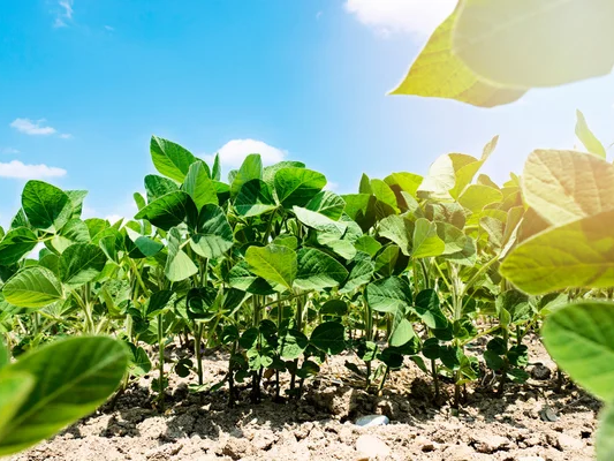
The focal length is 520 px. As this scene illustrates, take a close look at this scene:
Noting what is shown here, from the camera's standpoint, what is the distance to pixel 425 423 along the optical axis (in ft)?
4.83

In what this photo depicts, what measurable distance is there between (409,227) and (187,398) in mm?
929

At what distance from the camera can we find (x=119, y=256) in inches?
66.6

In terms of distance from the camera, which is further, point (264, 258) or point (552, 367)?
point (552, 367)

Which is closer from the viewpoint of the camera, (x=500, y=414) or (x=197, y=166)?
(x=197, y=166)

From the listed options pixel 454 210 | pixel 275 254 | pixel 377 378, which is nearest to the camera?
pixel 275 254

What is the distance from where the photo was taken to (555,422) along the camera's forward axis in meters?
1.51

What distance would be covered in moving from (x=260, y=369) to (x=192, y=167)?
2.20 feet

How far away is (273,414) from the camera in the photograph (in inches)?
59.8

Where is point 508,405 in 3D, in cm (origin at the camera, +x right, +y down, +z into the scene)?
(64, 55, 164)

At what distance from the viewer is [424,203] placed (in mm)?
1484

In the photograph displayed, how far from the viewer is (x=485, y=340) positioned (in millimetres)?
2718

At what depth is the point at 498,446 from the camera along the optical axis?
1.31m

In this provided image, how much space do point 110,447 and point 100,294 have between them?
0.47 m

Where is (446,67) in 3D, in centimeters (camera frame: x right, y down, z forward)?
(8, -9, 28)

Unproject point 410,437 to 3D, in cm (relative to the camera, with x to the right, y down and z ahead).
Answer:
(27, 53, 133)

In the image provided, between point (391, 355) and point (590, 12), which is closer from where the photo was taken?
point (590, 12)

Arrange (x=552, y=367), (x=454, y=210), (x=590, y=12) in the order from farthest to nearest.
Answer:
(x=552, y=367), (x=454, y=210), (x=590, y=12)

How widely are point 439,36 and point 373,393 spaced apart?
148 cm

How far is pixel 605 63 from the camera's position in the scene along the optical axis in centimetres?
24

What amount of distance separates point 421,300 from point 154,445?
2.65ft

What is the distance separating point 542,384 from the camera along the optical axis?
1.86 m

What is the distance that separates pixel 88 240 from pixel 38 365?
134cm
